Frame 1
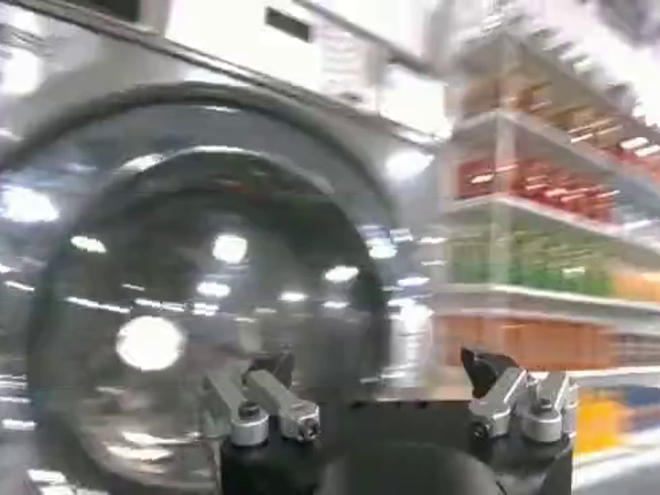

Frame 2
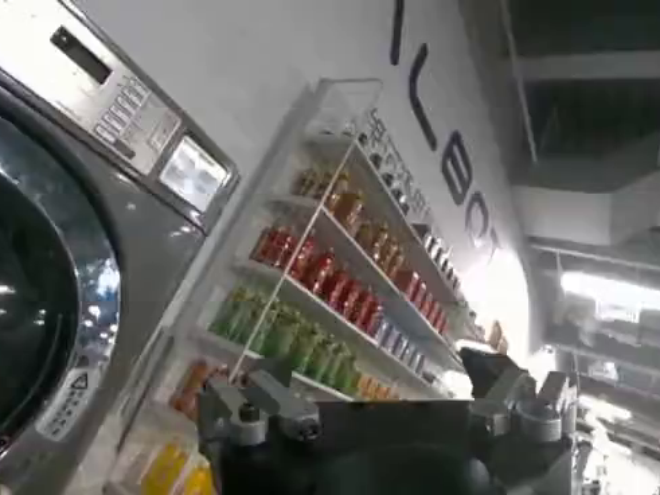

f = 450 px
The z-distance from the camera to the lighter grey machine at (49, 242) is 61.6 cm.
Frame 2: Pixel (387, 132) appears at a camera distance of 290.2 cm.
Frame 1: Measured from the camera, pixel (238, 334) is 59.9 cm away.
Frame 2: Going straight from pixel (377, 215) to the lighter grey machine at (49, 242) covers 195.9 cm.
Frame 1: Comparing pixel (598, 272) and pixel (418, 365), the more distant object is pixel (598, 272).
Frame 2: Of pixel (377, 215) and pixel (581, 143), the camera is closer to pixel (377, 215).
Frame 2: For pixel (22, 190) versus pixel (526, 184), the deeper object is pixel (526, 184).
